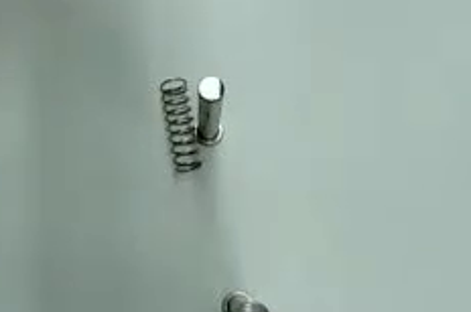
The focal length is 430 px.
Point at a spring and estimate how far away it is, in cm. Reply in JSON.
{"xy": [175, 104], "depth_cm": 23.8}
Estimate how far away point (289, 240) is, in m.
0.229
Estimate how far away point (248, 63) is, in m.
0.259
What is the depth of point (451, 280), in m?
0.232
